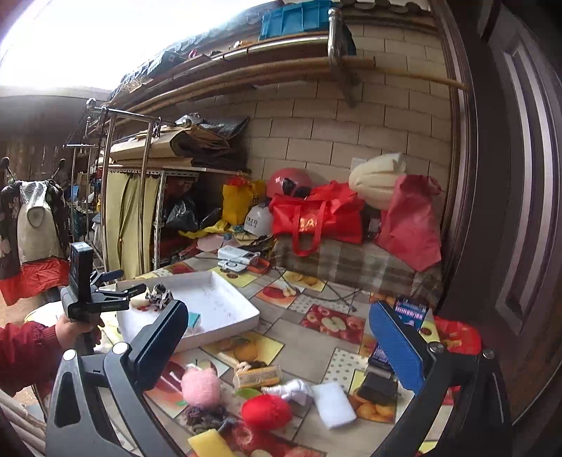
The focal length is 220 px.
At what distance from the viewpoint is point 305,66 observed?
71.3 cm

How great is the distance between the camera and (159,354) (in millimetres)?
74

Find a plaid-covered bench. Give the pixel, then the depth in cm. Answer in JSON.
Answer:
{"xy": [351, 264], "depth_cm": 82.1}

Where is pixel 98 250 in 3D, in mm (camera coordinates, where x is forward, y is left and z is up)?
(1729, 1930, -135)

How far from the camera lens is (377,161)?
0.782 meters

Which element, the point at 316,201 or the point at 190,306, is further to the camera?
the point at 316,201

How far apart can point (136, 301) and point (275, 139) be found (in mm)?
1166

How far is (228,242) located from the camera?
1080 mm

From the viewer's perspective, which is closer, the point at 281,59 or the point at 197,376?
the point at 197,376

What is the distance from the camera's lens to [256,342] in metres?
0.427

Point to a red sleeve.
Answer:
(25, 352)

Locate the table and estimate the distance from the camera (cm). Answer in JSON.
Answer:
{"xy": [316, 341], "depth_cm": 45.1}

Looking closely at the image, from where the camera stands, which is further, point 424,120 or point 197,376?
point 424,120

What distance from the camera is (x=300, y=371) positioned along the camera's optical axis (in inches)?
14.09

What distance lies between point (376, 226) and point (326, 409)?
2.697ft

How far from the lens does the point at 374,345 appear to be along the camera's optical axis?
44.3 cm

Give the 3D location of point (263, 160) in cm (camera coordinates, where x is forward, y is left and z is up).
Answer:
(130.5, 9.1, 48.7)

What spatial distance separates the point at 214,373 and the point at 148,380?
0.323 m

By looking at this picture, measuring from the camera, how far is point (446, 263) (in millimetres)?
690

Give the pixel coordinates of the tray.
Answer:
[246, 316]

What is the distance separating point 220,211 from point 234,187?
18.2 centimetres
